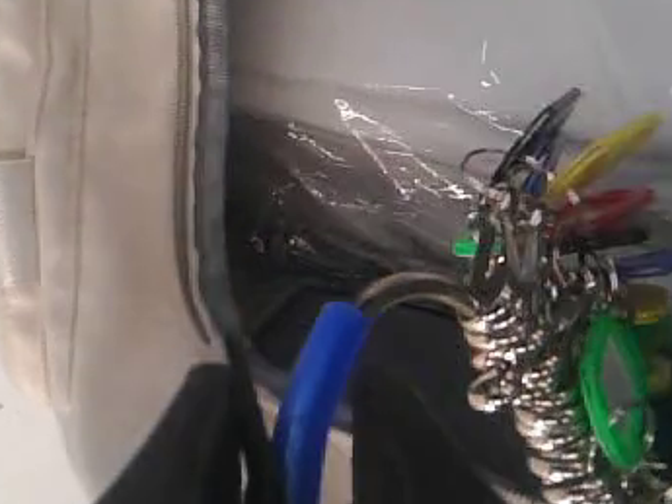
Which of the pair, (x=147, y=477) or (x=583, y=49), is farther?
(x=583, y=49)

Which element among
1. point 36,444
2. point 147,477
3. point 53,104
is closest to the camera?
point 147,477

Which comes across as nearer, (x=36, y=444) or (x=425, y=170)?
(x=425, y=170)

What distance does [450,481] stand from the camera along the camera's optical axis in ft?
0.297

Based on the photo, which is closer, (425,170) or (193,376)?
(193,376)

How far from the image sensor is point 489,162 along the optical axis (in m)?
0.294

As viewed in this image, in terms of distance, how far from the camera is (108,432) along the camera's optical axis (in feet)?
0.881

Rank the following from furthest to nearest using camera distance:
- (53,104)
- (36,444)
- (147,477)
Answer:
1. (36,444)
2. (53,104)
3. (147,477)

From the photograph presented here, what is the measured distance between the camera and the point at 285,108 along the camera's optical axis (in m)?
0.314

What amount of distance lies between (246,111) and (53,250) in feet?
0.269

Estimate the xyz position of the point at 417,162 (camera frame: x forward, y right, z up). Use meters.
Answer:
(0.305, 0.026, 0.029)

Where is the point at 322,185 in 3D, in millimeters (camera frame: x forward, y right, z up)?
(323, -5, 22)

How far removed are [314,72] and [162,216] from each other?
72 millimetres

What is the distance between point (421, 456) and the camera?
95mm

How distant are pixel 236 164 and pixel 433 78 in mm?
76

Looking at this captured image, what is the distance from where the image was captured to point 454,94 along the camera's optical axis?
29.4cm

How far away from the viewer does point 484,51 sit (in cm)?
28.7

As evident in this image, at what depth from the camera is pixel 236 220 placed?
33.3 cm

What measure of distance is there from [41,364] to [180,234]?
0.186ft

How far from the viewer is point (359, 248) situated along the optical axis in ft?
1.068

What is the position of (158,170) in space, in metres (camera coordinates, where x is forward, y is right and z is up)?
(0.276, -0.052, 0.024)

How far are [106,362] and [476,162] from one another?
4.95 inches

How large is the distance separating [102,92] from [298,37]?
7.0 centimetres
